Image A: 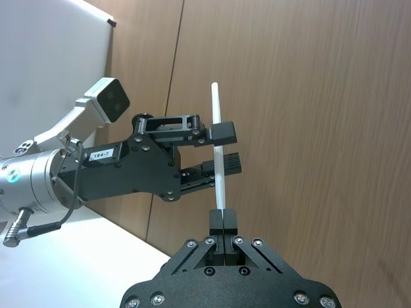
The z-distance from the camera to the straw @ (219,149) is 21.4 cm.
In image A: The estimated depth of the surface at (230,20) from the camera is 58.4 cm.
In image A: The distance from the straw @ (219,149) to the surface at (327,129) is 30.5 cm.
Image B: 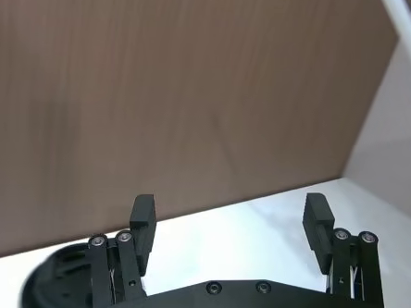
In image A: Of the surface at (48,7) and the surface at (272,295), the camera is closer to the surface at (272,295).
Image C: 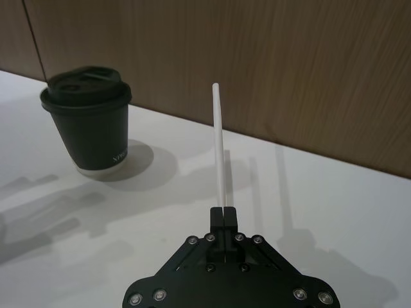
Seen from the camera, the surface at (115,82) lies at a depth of 25.7 cm.
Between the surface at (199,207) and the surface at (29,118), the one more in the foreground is the surface at (199,207).
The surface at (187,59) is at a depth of 38.2 cm.
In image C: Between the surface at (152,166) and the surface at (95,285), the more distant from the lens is the surface at (152,166).
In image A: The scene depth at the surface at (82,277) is 50.5 cm.
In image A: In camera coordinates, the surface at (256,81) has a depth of 53.5 cm.
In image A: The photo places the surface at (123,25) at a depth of 84.8 cm.
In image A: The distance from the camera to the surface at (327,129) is 44.3 cm.
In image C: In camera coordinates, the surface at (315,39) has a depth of 30.1 cm.
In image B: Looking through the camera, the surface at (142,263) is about 16.0 cm away.
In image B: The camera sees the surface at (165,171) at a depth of 51.7 cm.
